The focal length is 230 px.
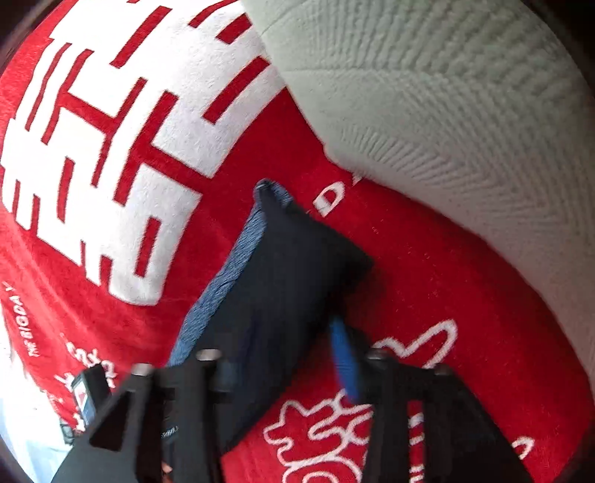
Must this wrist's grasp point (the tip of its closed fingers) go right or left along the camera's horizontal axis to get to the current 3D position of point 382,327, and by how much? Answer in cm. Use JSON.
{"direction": "right", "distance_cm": 4.9}

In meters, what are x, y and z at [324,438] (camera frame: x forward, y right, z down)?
(0.111, 0.019, 0.120)

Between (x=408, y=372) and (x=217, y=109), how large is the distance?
222mm

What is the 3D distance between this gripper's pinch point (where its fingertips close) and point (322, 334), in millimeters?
29

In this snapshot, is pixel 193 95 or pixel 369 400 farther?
pixel 193 95

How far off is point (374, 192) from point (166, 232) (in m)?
0.199

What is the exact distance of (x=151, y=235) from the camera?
0.206 metres

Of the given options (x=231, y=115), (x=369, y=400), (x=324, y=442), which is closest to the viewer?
(x=369, y=400)

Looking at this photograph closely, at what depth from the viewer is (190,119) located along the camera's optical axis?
0.519 ft

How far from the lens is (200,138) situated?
17.0cm

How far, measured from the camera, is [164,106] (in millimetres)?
145

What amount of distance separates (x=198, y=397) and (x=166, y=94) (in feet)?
0.710

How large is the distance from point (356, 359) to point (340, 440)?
0.078 metres

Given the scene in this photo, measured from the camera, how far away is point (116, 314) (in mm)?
242

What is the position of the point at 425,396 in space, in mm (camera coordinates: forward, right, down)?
(61, 48, 52)

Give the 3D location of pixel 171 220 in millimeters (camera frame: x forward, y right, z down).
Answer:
(204, -122, -32)

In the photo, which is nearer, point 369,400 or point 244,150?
point 369,400

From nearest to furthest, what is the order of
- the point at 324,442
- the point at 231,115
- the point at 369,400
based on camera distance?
the point at 369,400 → the point at 324,442 → the point at 231,115

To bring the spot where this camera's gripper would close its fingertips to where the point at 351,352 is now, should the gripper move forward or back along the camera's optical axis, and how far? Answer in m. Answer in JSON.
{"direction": "back", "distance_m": 0.045}

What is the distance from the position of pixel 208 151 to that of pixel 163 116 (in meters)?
0.056

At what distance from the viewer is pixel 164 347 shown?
30.9cm

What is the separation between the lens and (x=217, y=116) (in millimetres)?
166

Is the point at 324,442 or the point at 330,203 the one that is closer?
the point at 324,442

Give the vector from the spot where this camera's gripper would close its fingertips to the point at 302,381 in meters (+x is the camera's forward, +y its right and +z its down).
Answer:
(0.011, 0.005, 0.052)

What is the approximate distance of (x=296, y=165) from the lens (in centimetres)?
21.3

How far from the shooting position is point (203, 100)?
0.154m

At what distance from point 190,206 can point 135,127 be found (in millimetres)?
99
